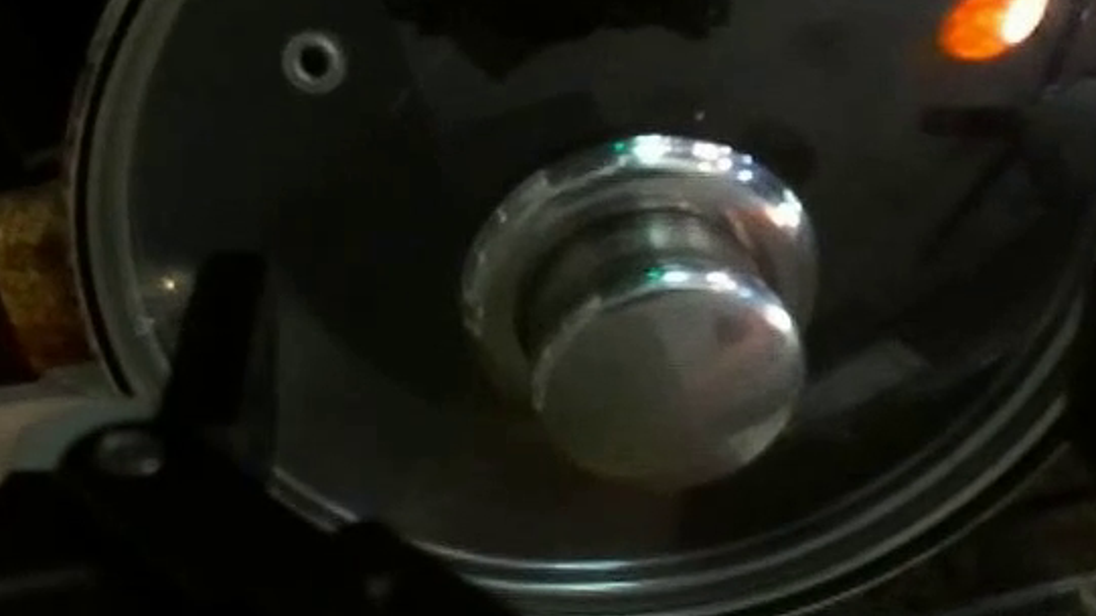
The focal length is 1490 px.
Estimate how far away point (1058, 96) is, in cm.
25.7
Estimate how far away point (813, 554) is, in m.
0.306
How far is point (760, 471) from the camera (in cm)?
29.7
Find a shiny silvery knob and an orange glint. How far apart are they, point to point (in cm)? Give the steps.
Shiny silvery knob: at (643, 258), depth ≈ 23.3 cm
Orange glint: at (993, 21), depth ≈ 24.8 cm
Offset across the image ≈ 7.2 cm
Depth offset = 24.8 - 23.3 = 1.5 cm
Straight-line distance = √(offset across the image² + depth offset²) = √(7.2² + 1.5²) = 7.4 cm
